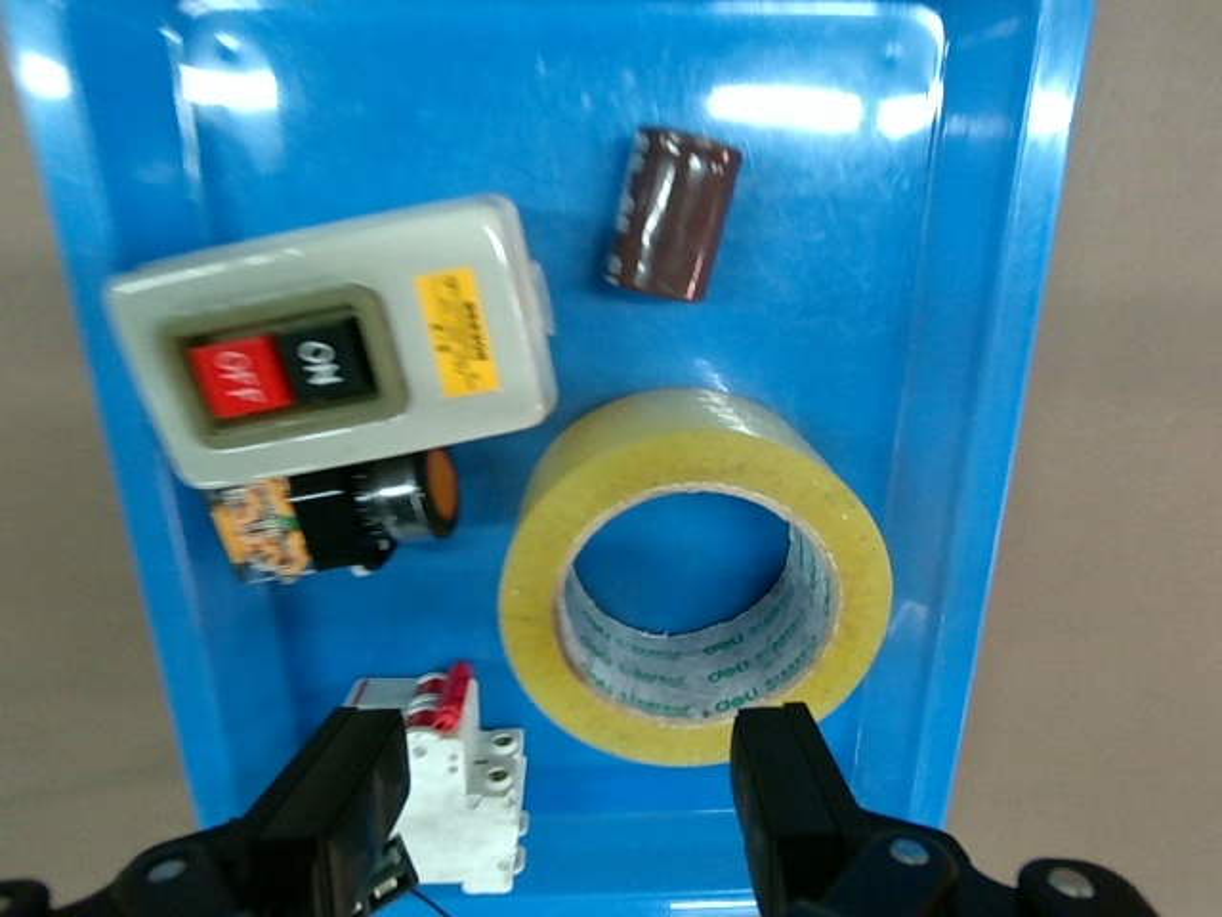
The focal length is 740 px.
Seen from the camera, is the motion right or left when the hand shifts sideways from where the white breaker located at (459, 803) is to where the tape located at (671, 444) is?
Right
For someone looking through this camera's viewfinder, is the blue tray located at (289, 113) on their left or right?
Left
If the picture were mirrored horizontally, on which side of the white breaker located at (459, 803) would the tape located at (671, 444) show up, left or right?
Left
